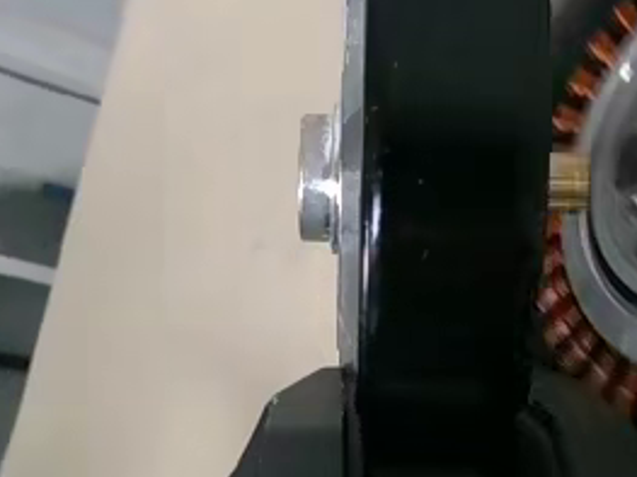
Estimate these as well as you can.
What's the camera depth reading for the spot at (400,361)?
Options: 0.08 m | 0.12 m | 0.19 m
Answer:
0.08 m
What's the camera depth reading for the spot at (512,282)?
Options: 0.01 m | 0.08 m | 0.04 m | 0.02 m
Answer:
0.08 m
What's the camera depth reading for the spot at (548,444)?
Options: 0.08 m | 0.04 m | 0.02 m
Answer:
0.08 m
